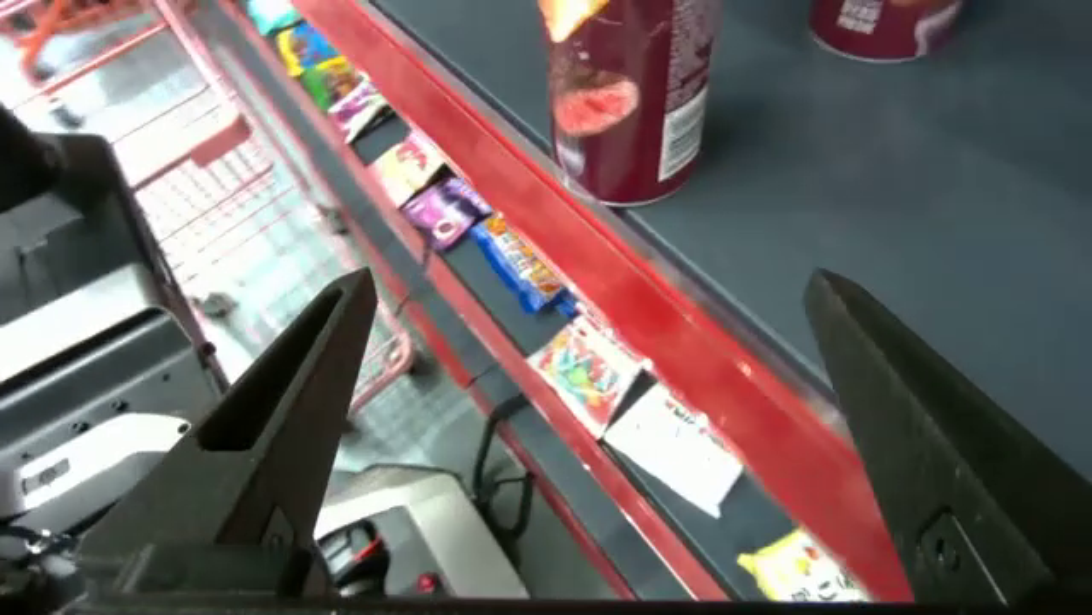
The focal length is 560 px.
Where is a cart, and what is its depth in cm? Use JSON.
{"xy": [285, 246], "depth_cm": 142.7}
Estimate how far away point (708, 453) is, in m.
0.568
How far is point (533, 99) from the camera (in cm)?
28.7
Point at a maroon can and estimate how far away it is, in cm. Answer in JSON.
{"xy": [632, 45], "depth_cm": 17.4}
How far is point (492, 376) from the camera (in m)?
1.138
